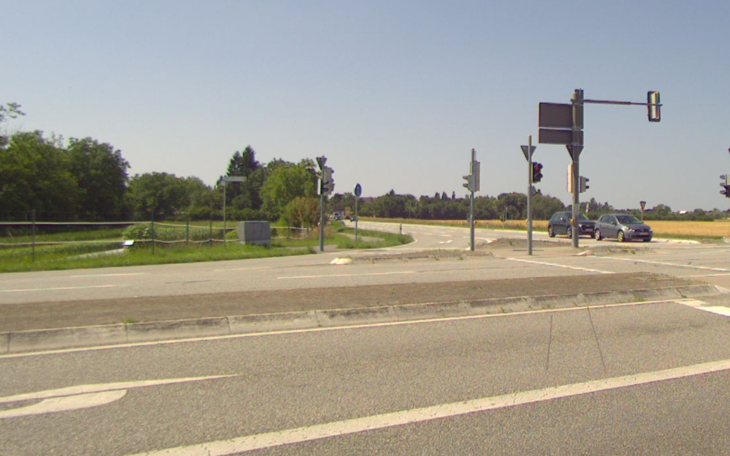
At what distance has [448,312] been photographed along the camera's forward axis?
8.65m

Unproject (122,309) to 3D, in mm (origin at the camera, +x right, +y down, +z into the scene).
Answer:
(-2574, 830, 8048)

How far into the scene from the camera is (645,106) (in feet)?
100.0

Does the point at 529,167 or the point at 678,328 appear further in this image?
the point at 529,167

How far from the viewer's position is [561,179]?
1129 inches

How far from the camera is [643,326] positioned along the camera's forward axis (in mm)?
7608

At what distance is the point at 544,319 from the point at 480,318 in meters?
0.78

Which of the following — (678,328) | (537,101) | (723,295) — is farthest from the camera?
(537,101)

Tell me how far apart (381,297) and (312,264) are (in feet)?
26.5

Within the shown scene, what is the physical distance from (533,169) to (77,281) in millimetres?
14250

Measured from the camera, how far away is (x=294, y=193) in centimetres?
6774

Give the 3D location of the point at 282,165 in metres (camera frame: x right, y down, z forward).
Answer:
(-8.47, -6.36, 75.17)

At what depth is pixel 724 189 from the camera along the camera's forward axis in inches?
1269

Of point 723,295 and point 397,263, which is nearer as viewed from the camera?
point 723,295

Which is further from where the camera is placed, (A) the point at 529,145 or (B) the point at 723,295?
(A) the point at 529,145

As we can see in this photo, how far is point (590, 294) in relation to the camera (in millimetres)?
9909

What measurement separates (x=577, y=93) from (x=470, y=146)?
19.0 ft

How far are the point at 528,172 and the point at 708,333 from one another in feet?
52.1

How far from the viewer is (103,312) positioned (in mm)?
7859

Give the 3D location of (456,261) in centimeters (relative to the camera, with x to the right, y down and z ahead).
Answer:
(230, 80, 1711)

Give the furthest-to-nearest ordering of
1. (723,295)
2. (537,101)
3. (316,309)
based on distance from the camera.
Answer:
1. (537,101)
2. (723,295)
3. (316,309)

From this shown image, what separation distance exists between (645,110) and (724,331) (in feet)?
84.0

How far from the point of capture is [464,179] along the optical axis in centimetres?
2641
